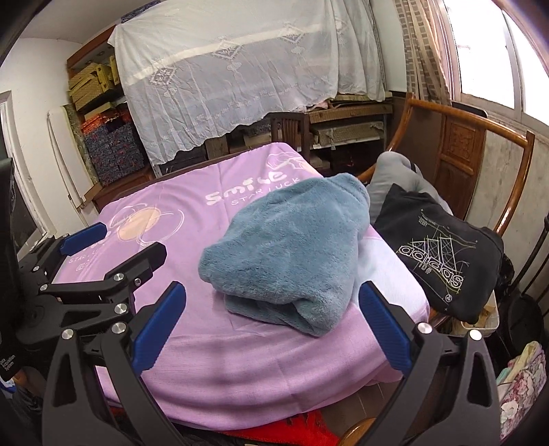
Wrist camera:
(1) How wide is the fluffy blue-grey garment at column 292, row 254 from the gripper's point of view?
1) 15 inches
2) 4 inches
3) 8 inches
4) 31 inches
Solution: 3
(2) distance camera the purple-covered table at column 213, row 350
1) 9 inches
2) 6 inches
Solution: 1
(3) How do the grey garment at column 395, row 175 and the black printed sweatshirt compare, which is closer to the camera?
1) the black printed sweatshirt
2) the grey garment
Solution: 1
